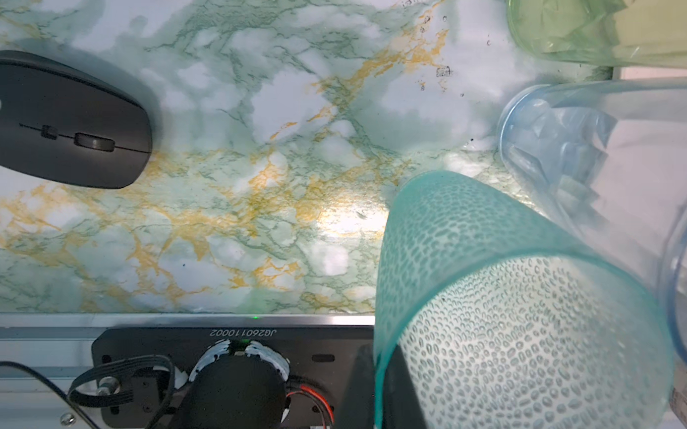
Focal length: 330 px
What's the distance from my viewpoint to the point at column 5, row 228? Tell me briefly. Close to 9 inches.
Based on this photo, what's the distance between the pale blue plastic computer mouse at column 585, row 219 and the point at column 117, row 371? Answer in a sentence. I can't answer that: there isn't a pale blue plastic computer mouse in the photo.
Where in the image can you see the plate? I can't tell, because I don't see any plate.
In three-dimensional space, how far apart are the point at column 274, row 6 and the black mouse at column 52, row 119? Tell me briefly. roughly 5 inches
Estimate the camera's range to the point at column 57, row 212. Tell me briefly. Maybe 9 inches.
